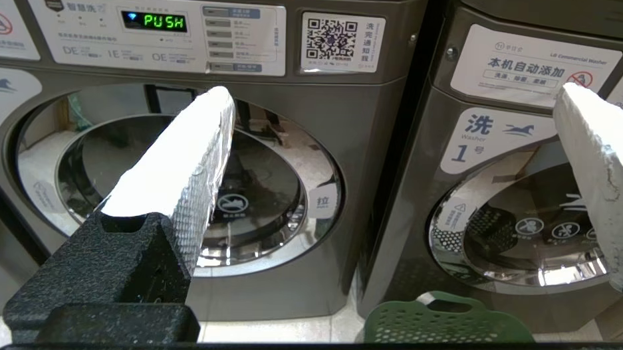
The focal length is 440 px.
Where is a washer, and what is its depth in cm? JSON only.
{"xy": [489, 238], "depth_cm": 87.9}
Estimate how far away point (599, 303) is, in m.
1.15
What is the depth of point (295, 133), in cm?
67.7
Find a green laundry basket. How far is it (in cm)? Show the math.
Location: (403, 323)
Edges: (368, 317), (513, 317)
Size in the image = 513 − 368 = 145 px
Actual size ≈ 33.6 cm
Depth = focal length × actual size / size in the image = 440 × 33.6 / 145 = 102.0 cm
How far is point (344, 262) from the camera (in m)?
1.01
